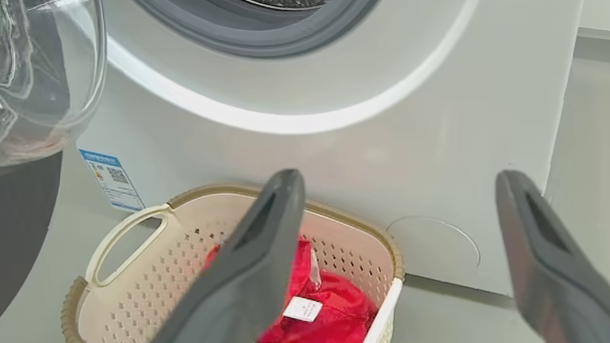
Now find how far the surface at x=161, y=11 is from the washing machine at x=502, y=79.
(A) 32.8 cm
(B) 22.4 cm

A

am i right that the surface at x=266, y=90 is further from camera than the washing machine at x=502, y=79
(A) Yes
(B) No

A

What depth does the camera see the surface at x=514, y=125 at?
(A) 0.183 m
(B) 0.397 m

B

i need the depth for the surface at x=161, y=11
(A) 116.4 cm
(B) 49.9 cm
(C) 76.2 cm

B

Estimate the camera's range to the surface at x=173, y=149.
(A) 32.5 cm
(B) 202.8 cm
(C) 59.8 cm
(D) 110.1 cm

C

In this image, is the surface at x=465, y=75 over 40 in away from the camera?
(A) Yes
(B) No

B

